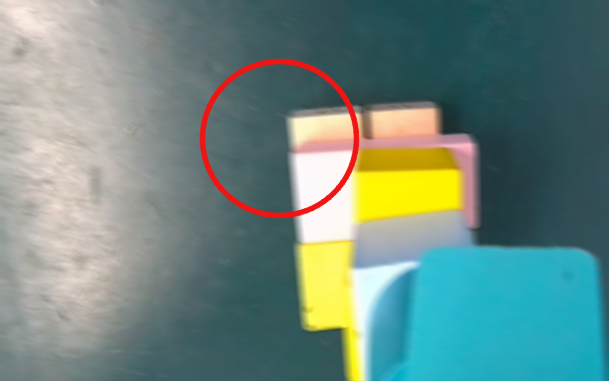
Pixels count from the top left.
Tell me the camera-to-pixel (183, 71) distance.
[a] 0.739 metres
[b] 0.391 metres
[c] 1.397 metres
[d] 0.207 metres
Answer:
[d] 0.207 metres
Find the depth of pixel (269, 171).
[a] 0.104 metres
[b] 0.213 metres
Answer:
[b] 0.213 metres
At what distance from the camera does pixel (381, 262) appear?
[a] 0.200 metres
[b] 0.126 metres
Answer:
[b] 0.126 metres
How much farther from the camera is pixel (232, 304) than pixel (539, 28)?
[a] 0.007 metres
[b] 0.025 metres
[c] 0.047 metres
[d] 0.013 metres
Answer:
[c] 0.047 metres
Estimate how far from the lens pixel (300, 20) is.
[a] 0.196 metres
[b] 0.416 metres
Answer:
[a] 0.196 metres
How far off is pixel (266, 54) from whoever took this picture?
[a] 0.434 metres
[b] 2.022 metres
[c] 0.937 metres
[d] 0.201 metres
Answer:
[d] 0.201 metres
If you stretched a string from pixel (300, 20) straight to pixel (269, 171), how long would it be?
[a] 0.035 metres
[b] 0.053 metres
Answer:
[b] 0.053 metres
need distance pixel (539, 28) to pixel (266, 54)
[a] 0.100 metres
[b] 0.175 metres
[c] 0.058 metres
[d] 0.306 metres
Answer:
[a] 0.100 metres
